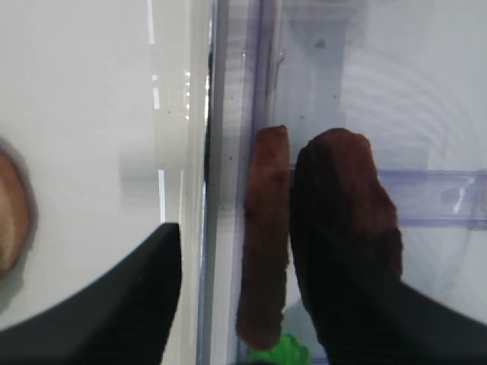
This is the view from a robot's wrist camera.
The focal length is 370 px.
depth to the thicker patty at <342, 183>: 12.6 cm
Cam view up-or-down from the gripper's centerline for the thicker patty at <342, 183>: up
delta to the thinner patty at <262, 243> (gripper frame): 0.6 cm right, 0.0 cm up, 0.2 cm forward
